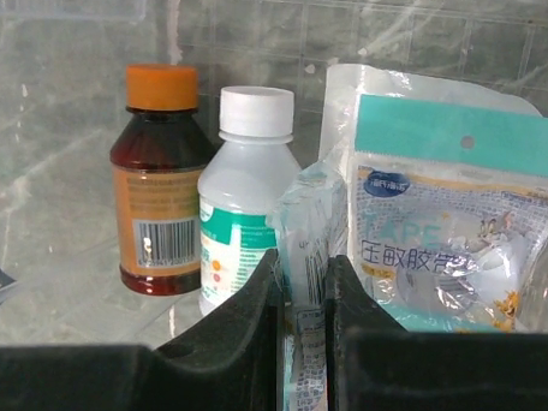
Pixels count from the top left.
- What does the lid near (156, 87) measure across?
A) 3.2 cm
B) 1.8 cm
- B
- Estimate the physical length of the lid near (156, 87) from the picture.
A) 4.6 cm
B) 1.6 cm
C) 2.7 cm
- C
